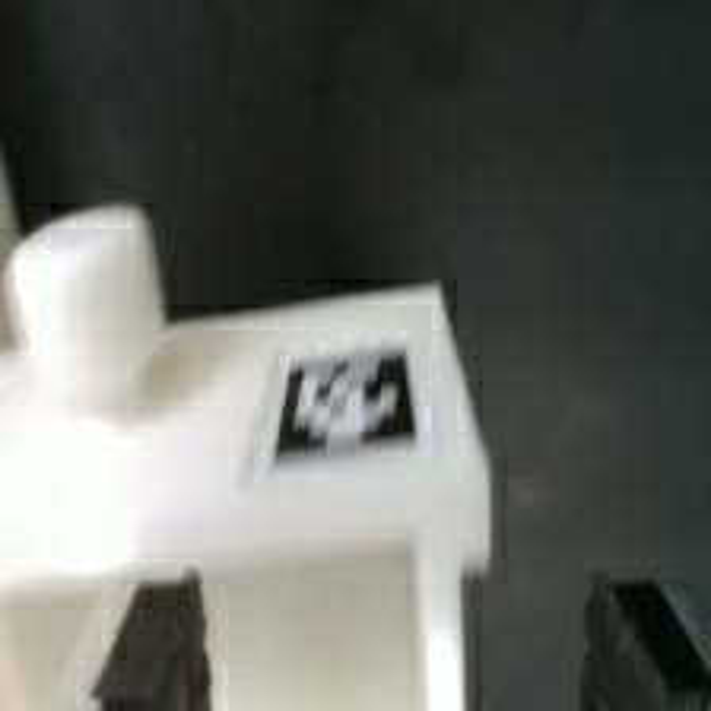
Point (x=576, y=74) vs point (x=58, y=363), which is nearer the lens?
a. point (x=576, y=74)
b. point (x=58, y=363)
b. point (x=58, y=363)
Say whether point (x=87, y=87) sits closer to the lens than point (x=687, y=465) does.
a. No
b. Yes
b. Yes
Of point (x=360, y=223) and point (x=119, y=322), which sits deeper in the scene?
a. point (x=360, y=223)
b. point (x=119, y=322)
a. point (x=360, y=223)
